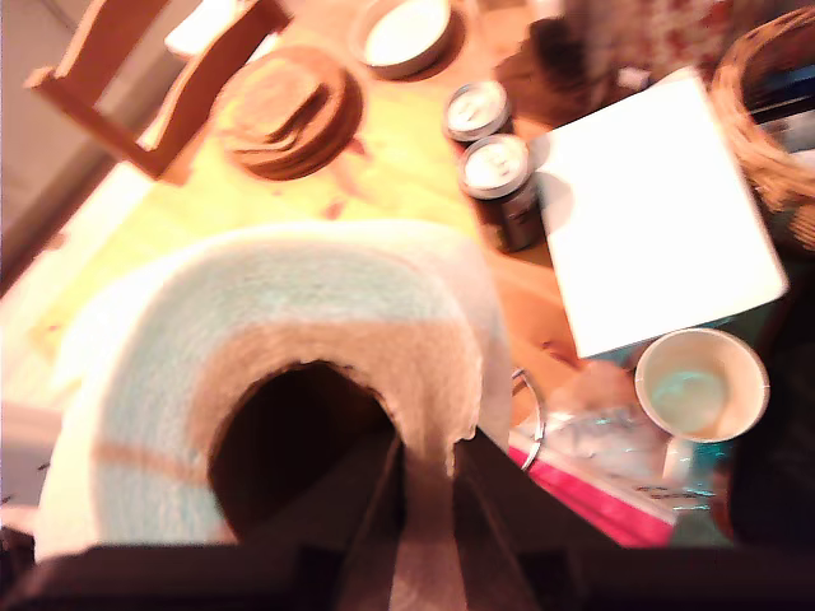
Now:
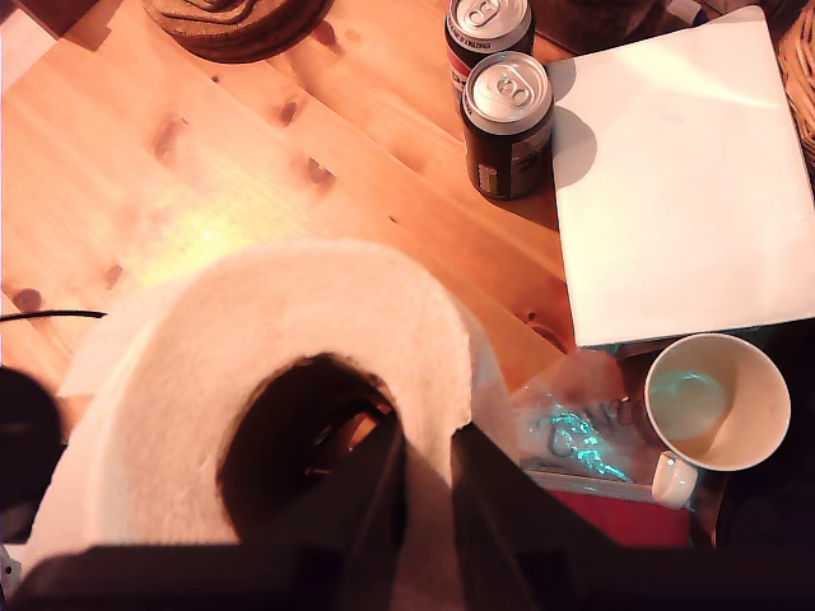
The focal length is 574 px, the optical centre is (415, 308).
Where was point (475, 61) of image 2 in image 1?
[466, 147]
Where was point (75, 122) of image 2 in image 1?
[171, 242]
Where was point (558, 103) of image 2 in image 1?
[539, 169]
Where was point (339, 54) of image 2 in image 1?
[370, 160]
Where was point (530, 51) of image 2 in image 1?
[513, 132]
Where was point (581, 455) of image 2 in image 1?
[602, 454]
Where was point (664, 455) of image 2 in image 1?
[671, 442]
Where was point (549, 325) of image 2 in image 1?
[561, 349]
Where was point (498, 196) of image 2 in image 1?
[505, 249]
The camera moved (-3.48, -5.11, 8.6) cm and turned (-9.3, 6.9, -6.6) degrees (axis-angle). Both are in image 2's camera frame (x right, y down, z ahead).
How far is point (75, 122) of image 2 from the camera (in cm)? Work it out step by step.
Same point in image 1: (171, 242)
Lens distortion: small
Without the rotation = (171, 242) rotated by (9.3, -6.9, 6.6) degrees = (89, 102)
Shift in y = 102 - 122 = -20 px
Pixels from centre = 102 - 308 = -206 px
Depth = (focal length · move down - pixels from centre · move ahead) / shift = (574 · (-5.11) - (-206) · 8.6) / (-20) = (-2933.14 - (-1771.6)) / (-20) = -1161.54 / (-20) = 58.1 cm
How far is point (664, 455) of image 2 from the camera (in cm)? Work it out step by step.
Same point in image 1: (671, 442)
Lens distortion: small
Without the rotation = (671, 442) rotated by (9.3, -6.9, 6.6) degrees = (576, 366)
Shift in y = 366 - 455 = -89 px
Pixels from centre = 366 - 308 = 58 px
Depth = (focal length · move down - pixels from centre · move ahead) / shift = (574 · (-5.11) - 58 · 8.6) / (-89) = (-2933.14 - 498.8) / (-89) = -3431.94 / (-89) = 38.6 cm
